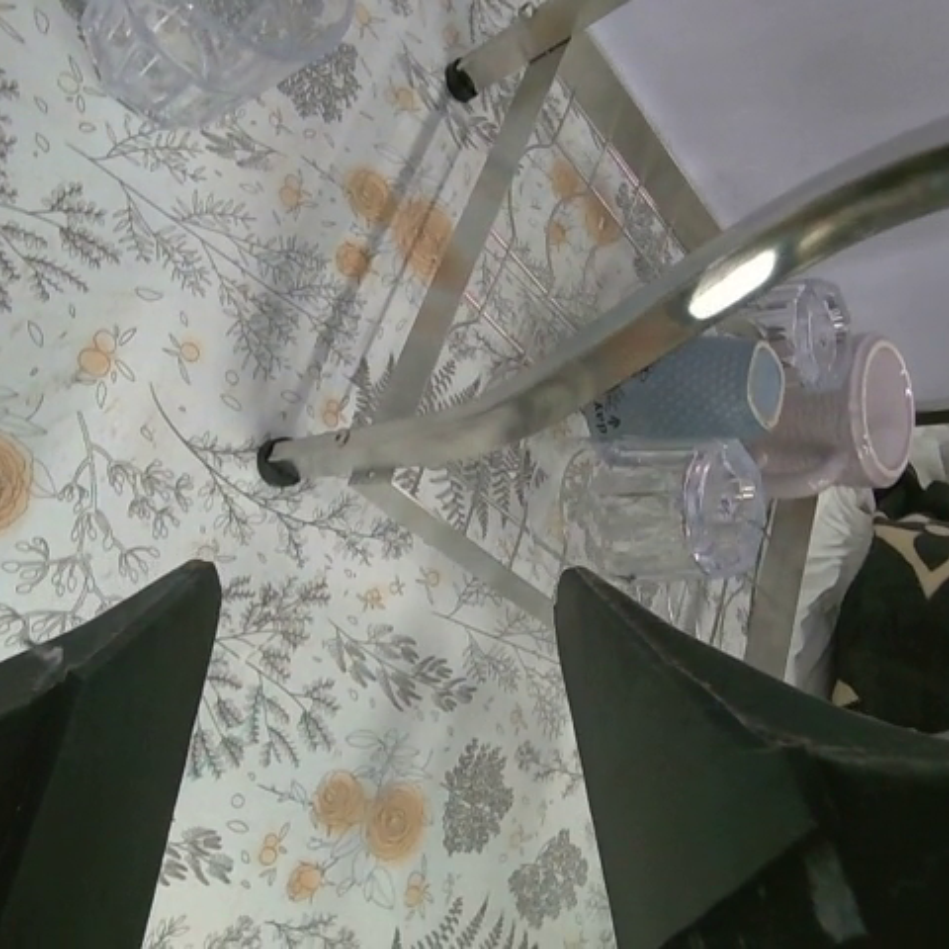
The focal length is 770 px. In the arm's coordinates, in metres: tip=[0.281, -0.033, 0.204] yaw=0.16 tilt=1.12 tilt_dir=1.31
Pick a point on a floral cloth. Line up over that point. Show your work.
Floral cloth: at (46, 311)
Where the gripper would land: (61, 564)
Gap right in the picture ≈ -0.010 m
Gap up in the picture ≈ 0.099 m
Picture right, in the arm's axes = (cos(yaw), sin(yaw)) = (cos(0.16), sin(0.16)) = (0.987, 0.159)
Picture up, in the arm's axes = (-sin(yaw), cos(yaw)) = (-0.159, 0.987)
Move = gap right * picture right + gap up * picture up = -0.010 * (0.987, 0.159) + 0.099 * (-0.159, 0.987) = (-0.026, 0.096) m
Goal = tip + move = (0.281, -0.033) + (-0.026, 0.096) = (0.255, 0.063) m
Length of the move = sqrt((-0.026)^2 + 0.096^2) = 0.099 m
Lined up before the move (within 0.02 m)? 0.099 >= 0.02, so no
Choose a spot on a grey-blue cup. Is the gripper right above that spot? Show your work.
Grey-blue cup: at (718, 386)
Where the gripper would land: (61, 564)
Gap right in the picture ≈ 0.273 m
Gap up in the picture ≈ 0.089 m
Picture right, in the arm's axes = (cos(yaw), sin(yaw)) = (cos(0.16), sin(0.16)) = (0.987, 0.159)
Picture up, in the arm's axes = (-sin(yaw), cos(yaw)) = (-0.159, 0.987)
Move = gap right * picture right + gap up * picture up = 0.273 * (0.987, 0.159) + 0.089 * (-0.159, 0.987) = (0.255, 0.131) m
Goal = tip + move = (0.281, -0.033) + (0.255, 0.131) = (0.536, 0.098) m
Length of the move = sqrt(0.255^2 + 0.131^2) = 0.287 m
Lined up (within 0.02 m)? 0.287 >= 0.02, so no
